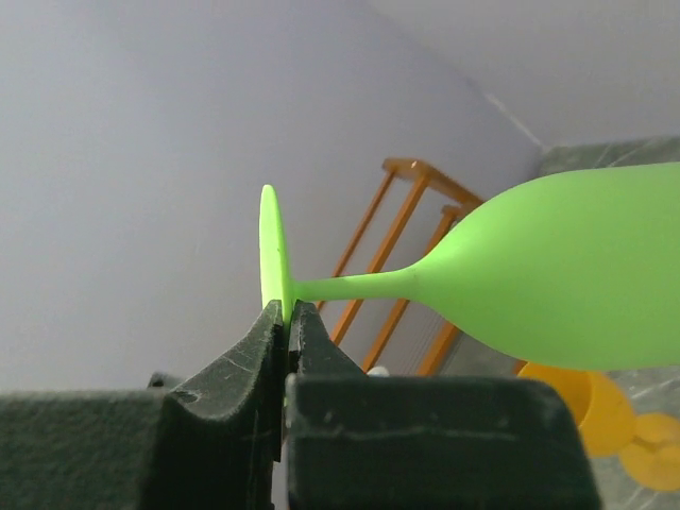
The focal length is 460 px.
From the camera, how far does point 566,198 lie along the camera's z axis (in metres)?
0.161

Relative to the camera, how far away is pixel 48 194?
584 millimetres

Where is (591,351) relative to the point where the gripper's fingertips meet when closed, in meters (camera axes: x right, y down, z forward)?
(0.100, 0.015, 0.012)

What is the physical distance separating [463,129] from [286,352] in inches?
29.43

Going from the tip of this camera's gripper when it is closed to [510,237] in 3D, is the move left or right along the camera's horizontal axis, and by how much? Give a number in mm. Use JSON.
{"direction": "right", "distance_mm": 72}

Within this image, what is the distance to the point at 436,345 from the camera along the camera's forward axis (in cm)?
59.2

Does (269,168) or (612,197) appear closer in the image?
(612,197)

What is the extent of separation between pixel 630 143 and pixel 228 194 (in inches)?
23.03

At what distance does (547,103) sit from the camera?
72.1cm

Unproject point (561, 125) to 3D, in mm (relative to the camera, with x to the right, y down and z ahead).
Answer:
(353, -206, 754)

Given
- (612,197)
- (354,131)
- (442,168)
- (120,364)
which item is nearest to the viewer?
(612,197)

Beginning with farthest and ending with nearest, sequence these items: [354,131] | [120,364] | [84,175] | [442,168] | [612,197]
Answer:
1. [442,168]
2. [354,131]
3. [120,364]
4. [84,175]
5. [612,197]

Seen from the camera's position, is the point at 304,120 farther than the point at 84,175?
Yes

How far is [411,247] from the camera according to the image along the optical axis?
2.416 feet

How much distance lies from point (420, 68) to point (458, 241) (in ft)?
2.123

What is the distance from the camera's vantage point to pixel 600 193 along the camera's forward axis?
160mm

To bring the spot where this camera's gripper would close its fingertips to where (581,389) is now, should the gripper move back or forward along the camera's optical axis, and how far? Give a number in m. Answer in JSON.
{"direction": "forward", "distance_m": 0.303}

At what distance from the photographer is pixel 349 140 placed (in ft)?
2.354

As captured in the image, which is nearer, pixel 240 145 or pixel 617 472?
pixel 617 472

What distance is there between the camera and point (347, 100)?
70.6 centimetres

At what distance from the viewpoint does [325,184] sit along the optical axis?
0.715 meters

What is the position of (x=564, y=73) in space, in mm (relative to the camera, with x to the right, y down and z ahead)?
(301, -244, 634)

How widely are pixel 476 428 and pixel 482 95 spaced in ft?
2.739

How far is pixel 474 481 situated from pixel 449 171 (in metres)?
0.790

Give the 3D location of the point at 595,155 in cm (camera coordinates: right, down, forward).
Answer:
(39.2, -15.3, 73.0)

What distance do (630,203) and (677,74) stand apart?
0.514m

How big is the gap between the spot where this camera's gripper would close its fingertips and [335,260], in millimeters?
590
